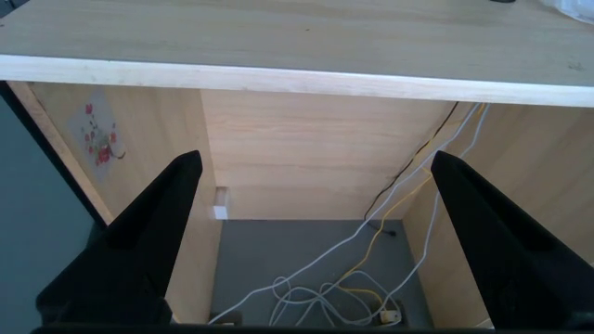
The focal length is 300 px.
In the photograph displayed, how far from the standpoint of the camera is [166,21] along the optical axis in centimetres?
24.4

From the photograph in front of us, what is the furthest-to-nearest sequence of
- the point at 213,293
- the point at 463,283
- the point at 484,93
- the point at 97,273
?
the point at 213,293 > the point at 463,283 > the point at 484,93 > the point at 97,273

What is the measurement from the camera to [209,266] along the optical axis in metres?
0.952

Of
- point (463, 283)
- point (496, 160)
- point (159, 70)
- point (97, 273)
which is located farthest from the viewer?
point (463, 283)

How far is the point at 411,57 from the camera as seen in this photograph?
0.237m

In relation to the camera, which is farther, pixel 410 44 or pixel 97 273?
pixel 410 44

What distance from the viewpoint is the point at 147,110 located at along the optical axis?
44.4cm

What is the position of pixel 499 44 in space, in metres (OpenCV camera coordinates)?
(0.177, -0.112, 0.259)

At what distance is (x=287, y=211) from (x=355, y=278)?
1.100 feet

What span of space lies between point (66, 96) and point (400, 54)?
1.018ft

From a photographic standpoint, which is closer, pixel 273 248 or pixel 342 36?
pixel 342 36

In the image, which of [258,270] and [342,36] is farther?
[258,270]

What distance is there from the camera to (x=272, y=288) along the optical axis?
3.394 feet

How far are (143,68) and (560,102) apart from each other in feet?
1.051

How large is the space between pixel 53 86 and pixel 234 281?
0.874 metres

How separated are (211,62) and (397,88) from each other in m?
0.136

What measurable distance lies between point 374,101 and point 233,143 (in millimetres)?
403

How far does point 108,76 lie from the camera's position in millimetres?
210

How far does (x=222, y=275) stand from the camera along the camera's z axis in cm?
104.6

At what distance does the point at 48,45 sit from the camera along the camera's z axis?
21.0 centimetres

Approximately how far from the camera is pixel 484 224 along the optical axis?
0.319 feet

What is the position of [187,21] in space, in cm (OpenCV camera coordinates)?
(-8.5, -12.3, 24.6)

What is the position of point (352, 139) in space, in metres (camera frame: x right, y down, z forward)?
(0.172, -0.103, 0.898)
